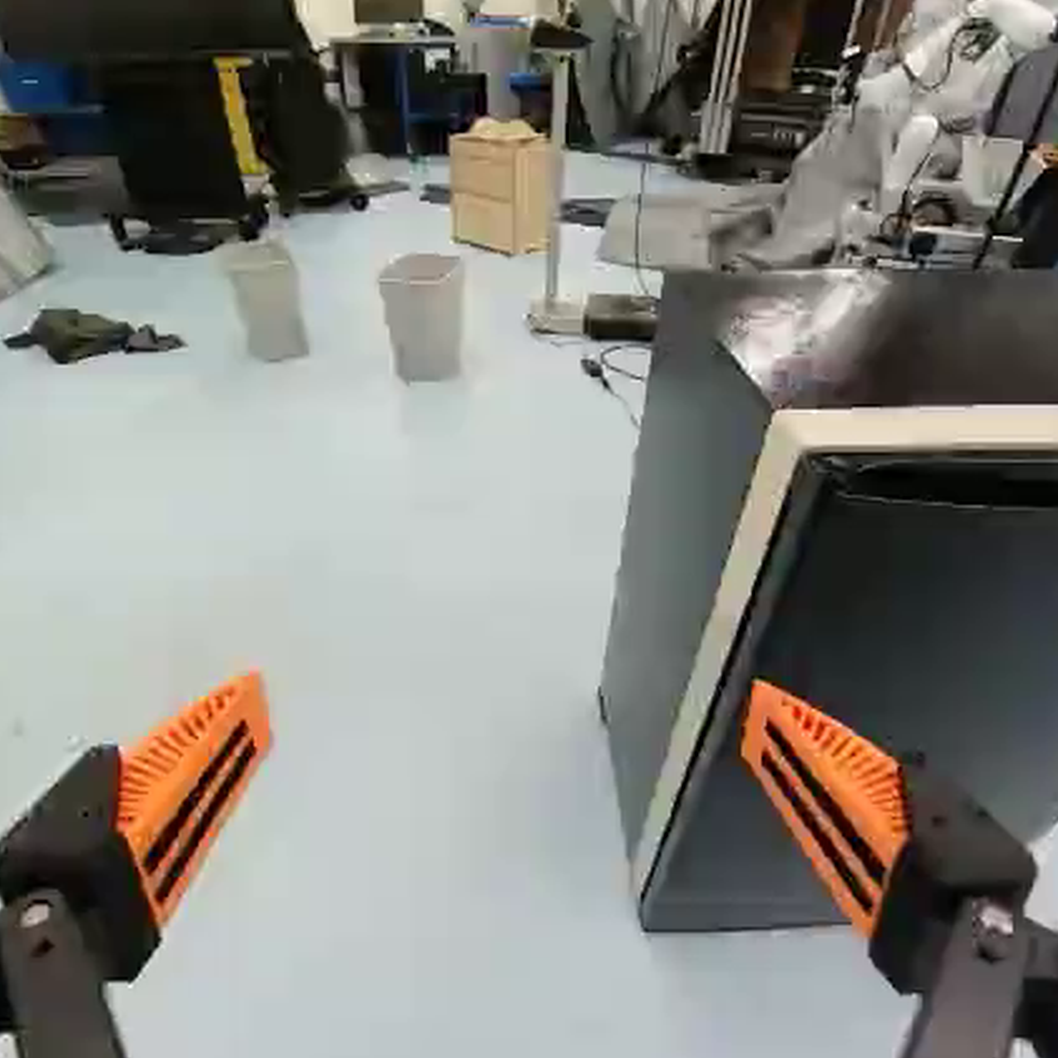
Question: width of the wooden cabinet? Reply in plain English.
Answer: Edge to edge, the wooden cabinet spans 0.55 meters.

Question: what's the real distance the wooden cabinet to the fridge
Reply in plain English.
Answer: Measured in 3D, the distance from the wooden cabinet to the fridge is 3.48 meters.

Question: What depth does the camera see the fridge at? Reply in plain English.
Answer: The distance from the camera to the fridge is 0.47 meters.

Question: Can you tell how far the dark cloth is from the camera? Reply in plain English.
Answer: Seen from the camera, the dark cloth lies at a depth of 2.37 meters.

